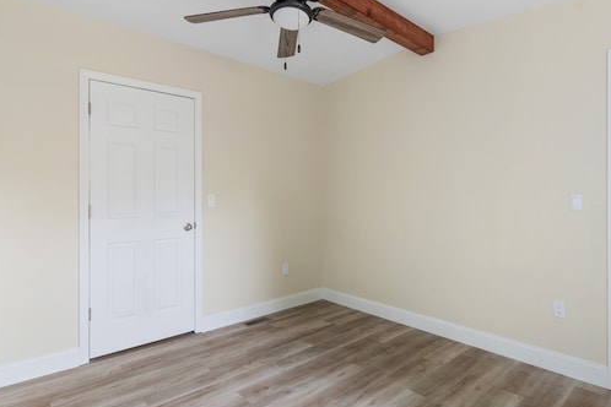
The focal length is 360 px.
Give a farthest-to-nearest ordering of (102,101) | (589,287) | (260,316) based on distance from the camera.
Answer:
1. (260,316)
2. (102,101)
3. (589,287)

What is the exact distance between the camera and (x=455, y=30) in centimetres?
307

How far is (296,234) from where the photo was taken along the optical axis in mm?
4250

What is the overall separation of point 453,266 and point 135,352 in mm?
2825

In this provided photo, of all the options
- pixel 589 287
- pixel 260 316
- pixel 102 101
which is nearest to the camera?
pixel 589 287

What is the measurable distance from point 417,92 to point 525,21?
1032 mm

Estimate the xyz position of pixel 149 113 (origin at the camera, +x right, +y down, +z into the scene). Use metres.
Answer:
(-1.33, -0.78, 3.14)

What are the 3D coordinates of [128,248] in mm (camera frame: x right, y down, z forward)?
(-1470, 371, 3093)

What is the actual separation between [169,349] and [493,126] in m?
3.30

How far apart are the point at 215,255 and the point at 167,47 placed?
77.1 inches

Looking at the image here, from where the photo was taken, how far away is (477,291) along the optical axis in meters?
3.01

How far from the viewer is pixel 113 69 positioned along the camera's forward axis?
9.70ft

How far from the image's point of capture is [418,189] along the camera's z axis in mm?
3439

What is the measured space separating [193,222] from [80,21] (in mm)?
1806

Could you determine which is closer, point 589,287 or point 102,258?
point 589,287

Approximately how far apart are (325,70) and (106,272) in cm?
294

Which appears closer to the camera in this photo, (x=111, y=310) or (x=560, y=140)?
(x=560, y=140)

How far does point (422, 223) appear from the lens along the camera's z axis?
11.2ft

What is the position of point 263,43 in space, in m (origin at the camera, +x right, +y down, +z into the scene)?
(-0.39, -1.50, 3.35)

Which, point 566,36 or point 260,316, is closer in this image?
point 566,36

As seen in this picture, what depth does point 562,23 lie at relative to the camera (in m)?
2.47

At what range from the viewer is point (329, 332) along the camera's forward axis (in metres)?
3.40

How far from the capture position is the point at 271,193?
400 centimetres
